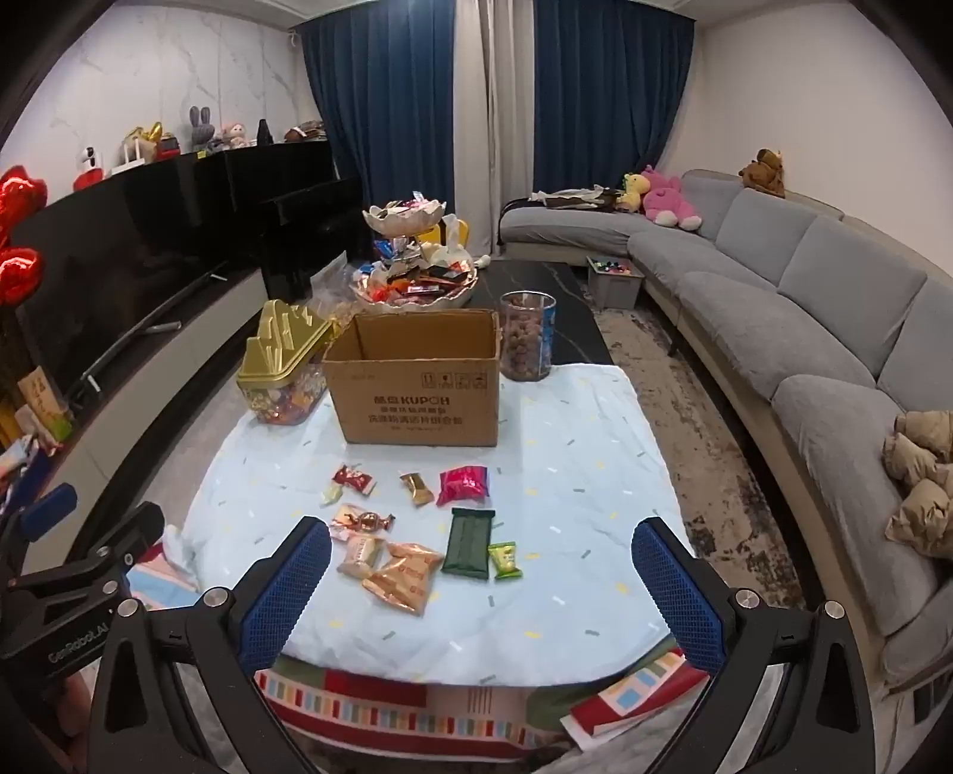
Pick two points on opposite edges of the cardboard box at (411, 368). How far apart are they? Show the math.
Real span ~ 20.8 cm
Opposite edges: (411, 312), (411, 444)
Span in the image = 444 - 312 = 132 px
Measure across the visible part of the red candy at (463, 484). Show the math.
Real span ~ 5.8 cm
Opposite edges: (441, 487), (486, 481)
Span in the image = sqrt((486 - 441)**2 + (487 - 481)**2) = 45 px
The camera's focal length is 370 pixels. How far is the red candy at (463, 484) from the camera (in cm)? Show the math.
Distance from the camera = focal length * real span / span in the image = 370 * 5.8 / 45 = 47.7 cm
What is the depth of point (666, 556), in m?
0.086
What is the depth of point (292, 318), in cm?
57.6
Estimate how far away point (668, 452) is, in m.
1.053
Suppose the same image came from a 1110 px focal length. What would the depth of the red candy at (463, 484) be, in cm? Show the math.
Distance from the camera = focal length * real span / span in the image = 1110 * 5.8 / 45 = 143.1 cm
